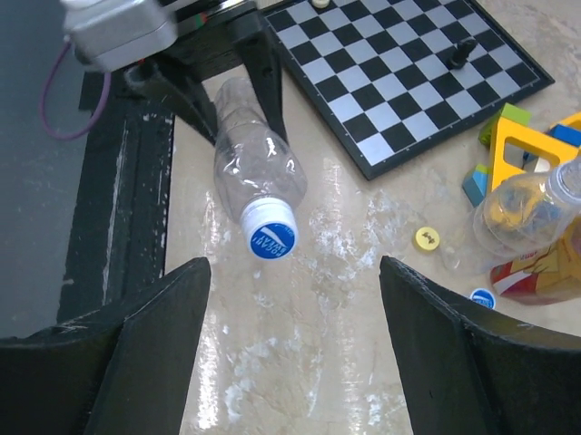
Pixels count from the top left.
[request] How far must I push the gripper forward so the fingertips line up with the chessboard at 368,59?
a) 41.4 centimetres b) 70.4 centimetres
[reply] a
[request] How far to the side of the end effector does the yellow cap at 427,239 lie?
a) left by 15.4 centimetres b) right by 15.4 centimetres
[reply] b
[request] What is the distance that the fingertips are from the white cap at 267,221?
a) 8.9 centimetres b) 4.5 centimetres
[reply] b
[request] Should the TCP slide left or right to align with the chessboard?
a) right b) left
[reply] a
[request] What is the Euclidean distance from the gripper fingertips to the bottle at 259,176?
a) 9.1 centimetres b) 6.5 centimetres
[reply] a
[request] Along the approach axis only, how far from the fingertips to the yellow cap at 427,239?
a) 8.1 centimetres b) 17.3 centimetres c) 3.8 centimetres
[reply] b
